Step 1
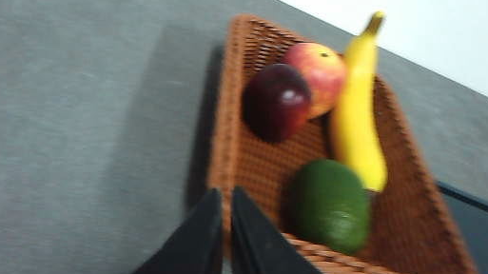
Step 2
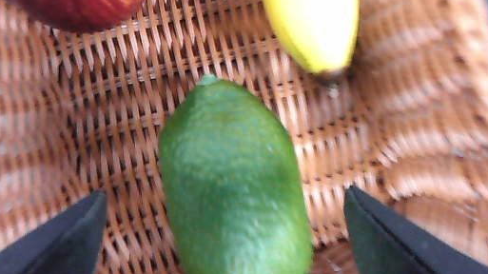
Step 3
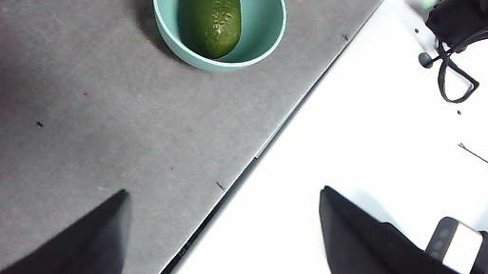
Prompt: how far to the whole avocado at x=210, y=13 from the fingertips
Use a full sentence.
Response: Right now, the whole avocado at x=210, y=13 is 26.8 cm from the gripper tips.

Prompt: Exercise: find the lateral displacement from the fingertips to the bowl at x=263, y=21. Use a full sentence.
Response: In the left-right direction, the bowl at x=263, y=21 is displaced from the claw by 3.3 cm right.

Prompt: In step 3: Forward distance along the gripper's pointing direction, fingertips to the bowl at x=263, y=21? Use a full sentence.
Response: Only counting the approach direction, the bowl at x=263, y=21 is forward of the fingertip plane by 30.5 cm.

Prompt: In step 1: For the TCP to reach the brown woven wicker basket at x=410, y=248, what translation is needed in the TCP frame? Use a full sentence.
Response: The arm brings its fingertips to the brown woven wicker basket at x=410, y=248 by translating the gripper 13.8 cm right, 15.2 cm down and 16.2 cm forward.

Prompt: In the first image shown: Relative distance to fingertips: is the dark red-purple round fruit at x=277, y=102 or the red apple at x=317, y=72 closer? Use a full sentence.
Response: Out of the dark red-purple round fruit at x=277, y=102 and the red apple at x=317, y=72, the TCP is closer to the dark red-purple round fruit.

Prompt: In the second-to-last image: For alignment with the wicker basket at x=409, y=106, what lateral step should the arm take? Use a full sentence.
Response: The horizontal offset in the image from the tool tip to the wicker basket at x=409, y=106 is 7.2 cm right.

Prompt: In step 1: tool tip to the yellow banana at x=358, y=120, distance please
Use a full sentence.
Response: Measured from the fingertips, the yellow banana at x=358, y=120 is 30.4 cm away.

